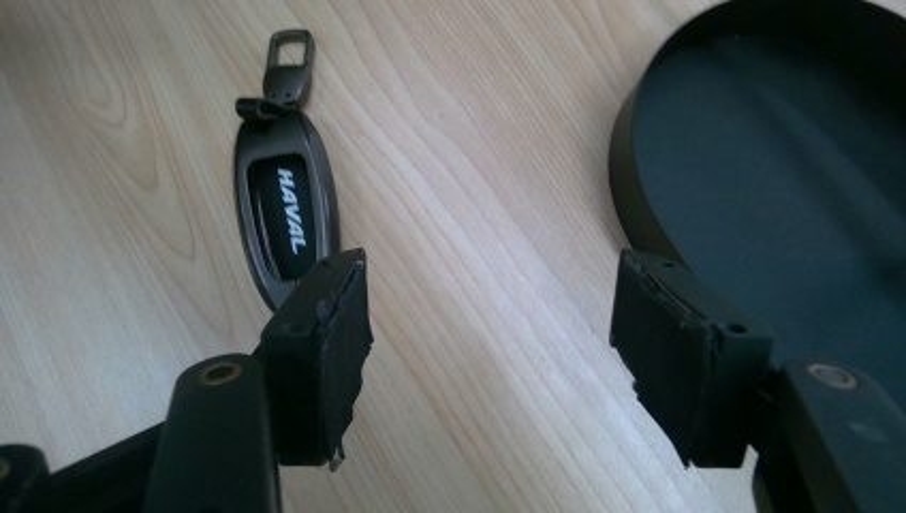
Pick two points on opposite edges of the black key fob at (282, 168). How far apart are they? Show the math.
True size: about 3.7 cm
Edge pixels: (236, 176), (327, 162)
Size in the image = sqrt((327 - 236)^2 + (176 - 162)^2) = 92 px
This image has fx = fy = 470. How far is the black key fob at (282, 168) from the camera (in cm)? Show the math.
Depth = focal length * true size / size in the image = 470 * 3.7 / 92 = 18.9 cm
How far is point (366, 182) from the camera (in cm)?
21.1
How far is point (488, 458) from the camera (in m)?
0.185
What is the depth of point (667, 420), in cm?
7.8
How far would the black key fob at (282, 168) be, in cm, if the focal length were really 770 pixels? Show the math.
Depth = focal length * true size / size in the image = 770 * 3.7 / 92 = 31.0 cm
